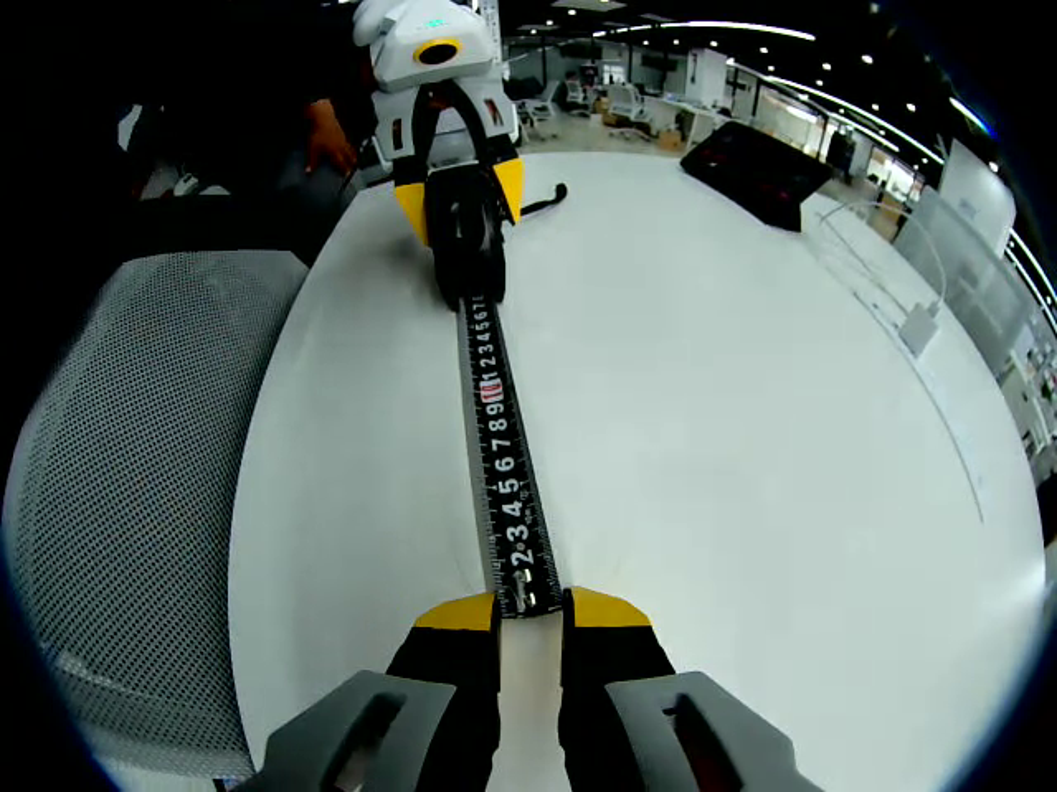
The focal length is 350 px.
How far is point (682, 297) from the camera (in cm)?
21.1
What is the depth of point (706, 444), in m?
0.15
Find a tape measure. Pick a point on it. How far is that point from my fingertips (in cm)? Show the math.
Where the fingertips would meet: pixel (543, 578), depth ≈ 12.5 cm
Tape measure: pixel (512, 523), depth ≈ 13.1 cm
Ahead = object depth - fingertip depth = 13.1 - 12.5 = 0.6 cm
Right of the fingertips ≈ -1.2 cm
Down from the fingertips ≈ -2.1 cm
Distance = √(ahead² + right² + down²) = √(0.6² + (-1.2)² + (-2.1)²) = 2.5 cm
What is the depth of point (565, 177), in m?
0.36
